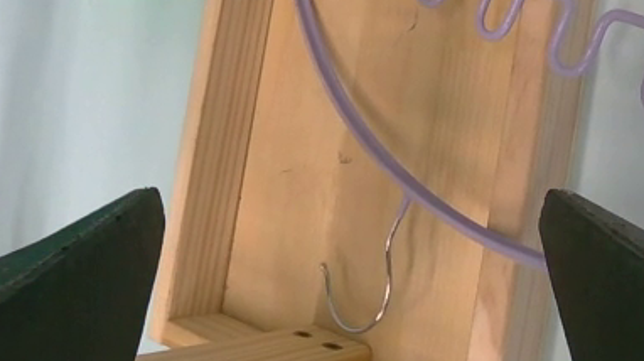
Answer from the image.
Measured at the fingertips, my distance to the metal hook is 241 millimetres.
